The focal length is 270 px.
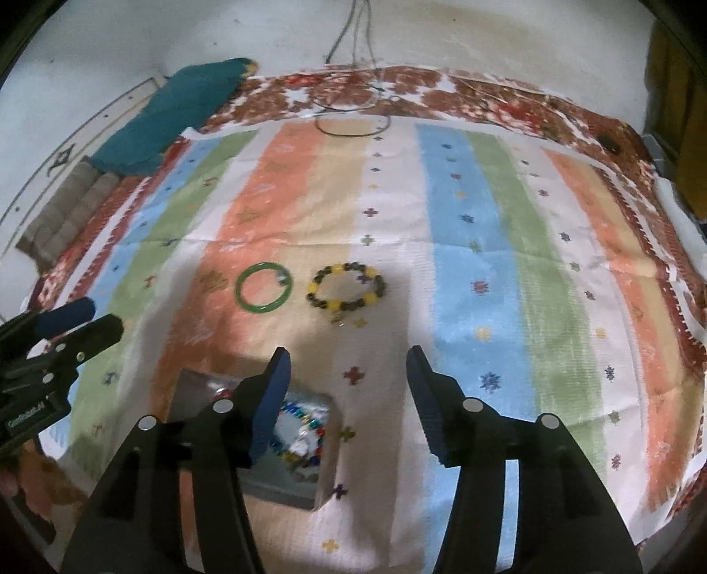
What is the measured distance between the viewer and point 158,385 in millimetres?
242

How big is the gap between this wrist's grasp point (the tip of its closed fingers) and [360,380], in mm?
133

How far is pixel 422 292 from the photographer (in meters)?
0.298

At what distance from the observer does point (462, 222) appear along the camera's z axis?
0.355 m

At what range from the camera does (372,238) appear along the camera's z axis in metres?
0.348

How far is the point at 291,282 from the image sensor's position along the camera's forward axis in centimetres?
32.0

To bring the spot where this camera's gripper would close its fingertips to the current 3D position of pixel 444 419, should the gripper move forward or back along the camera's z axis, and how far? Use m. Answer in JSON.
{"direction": "back", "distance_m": 0.056}

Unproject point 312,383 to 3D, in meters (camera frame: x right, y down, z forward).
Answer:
(-0.040, 0.092, 0.254)

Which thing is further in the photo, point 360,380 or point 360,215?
point 360,215

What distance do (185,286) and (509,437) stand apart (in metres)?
0.380

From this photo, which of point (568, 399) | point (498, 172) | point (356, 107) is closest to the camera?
point (568, 399)

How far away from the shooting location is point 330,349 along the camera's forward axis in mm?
273

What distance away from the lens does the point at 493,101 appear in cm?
58.8

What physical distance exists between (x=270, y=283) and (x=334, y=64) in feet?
2.858

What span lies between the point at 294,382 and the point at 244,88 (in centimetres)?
99.6

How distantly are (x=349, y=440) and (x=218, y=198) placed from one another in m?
0.433

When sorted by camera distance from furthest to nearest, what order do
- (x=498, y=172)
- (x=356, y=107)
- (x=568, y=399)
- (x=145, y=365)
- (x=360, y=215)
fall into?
(x=356, y=107) > (x=498, y=172) > (x=360, y=215) > (x=145, y=365) > (x=568, y=399)

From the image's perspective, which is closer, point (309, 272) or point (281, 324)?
point (281, 324)

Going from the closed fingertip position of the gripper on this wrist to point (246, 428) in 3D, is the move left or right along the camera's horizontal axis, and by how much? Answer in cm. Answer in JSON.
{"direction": "left", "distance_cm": 3.4}

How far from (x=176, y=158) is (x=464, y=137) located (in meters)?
0.729

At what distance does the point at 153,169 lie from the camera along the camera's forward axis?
0.532m

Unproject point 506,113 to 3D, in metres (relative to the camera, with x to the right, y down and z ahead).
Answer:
(0.446, -0.512, 0.572)

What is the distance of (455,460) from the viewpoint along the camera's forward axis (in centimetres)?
6.5

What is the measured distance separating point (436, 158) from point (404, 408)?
0.436 meters

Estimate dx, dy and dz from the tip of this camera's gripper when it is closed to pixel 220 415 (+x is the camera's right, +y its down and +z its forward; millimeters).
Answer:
(-42, 3, -58)

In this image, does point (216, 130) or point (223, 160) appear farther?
point (216, 130)

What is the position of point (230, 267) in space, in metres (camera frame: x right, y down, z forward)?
(-0.163, -0.029, 0.336)
